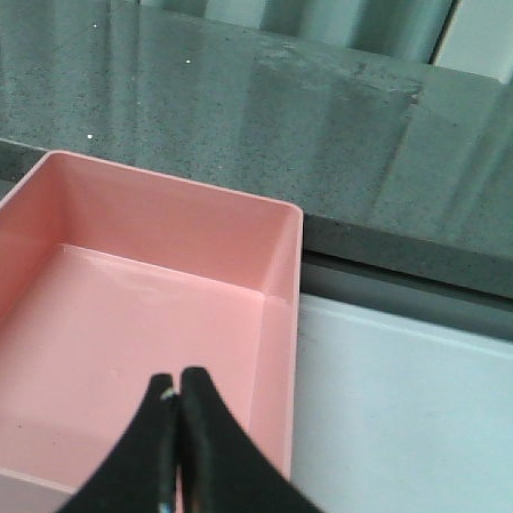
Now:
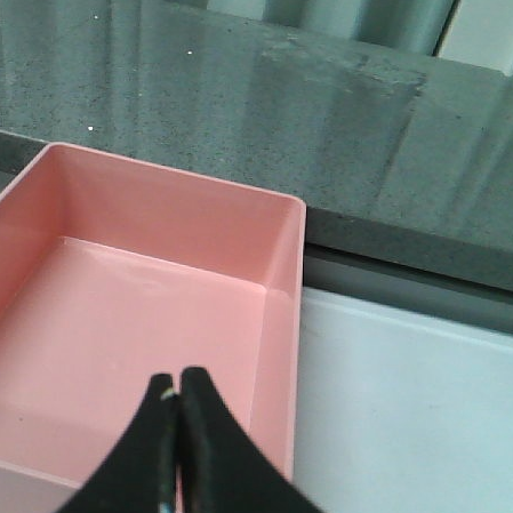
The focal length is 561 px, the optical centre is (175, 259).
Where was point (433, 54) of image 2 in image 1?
[429, 62]
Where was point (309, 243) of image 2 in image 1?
[306, 250]
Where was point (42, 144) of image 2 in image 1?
[42, 152]
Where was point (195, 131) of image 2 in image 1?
[194, 139]
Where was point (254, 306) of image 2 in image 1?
[252, 313]
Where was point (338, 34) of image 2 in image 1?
[335, 43]
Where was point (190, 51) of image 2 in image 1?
[188, 60]
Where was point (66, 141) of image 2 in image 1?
[66, 149]
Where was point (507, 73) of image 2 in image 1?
[503, 81]
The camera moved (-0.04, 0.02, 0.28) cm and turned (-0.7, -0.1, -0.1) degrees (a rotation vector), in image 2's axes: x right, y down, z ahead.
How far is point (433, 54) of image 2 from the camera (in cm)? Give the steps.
Same point in image 1: (429, 62)
Lens distortion: small
Corrected for the turn = (429, 62) rotated by (0.7, 0.1, 0.1) degrees = (432, 55)
Shift in x = 432 - 433 = -1 px, too small to triangulate
Depth by eye: about 101.3 cm
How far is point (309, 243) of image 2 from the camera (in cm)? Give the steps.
Same point in image 1: (306, 250)
Lens distortion: small
Corrected for the turn = (306, 250) rotated by (0.7, 0.1, 0.1) degrees = (307, 243)
Shift in x = 307 - 309 = -2 px, too small to triangulate
Depth by eye: about 53.8 cm
